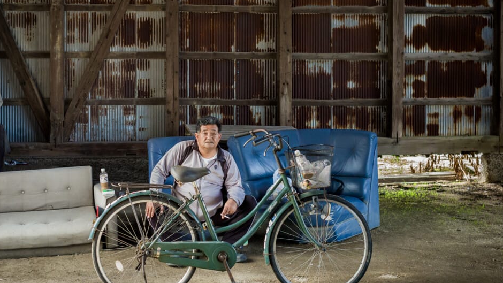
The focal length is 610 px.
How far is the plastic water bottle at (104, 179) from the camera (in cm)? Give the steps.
Endpoints: (102, 167), (104, 191)
Actual size ≈ 20.1 cm
Size in pixels = √((104 - 102)² + (191 - 167)²) = 24 px
Depth = focal length · actual size / size in pixels = 610 · 20.1 / 24 = 510.9 cm
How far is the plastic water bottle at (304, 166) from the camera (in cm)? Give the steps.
Endpoints: (298, 149), (307, 179)
Actual size ≈ 20.0 cm
Size in pixels = √((307 - 298)² + (179 - 149)²) = 31 px
Depth = focal length · actual size / size in pixels = 610 · 20.0 / 31 = 393.5 cm
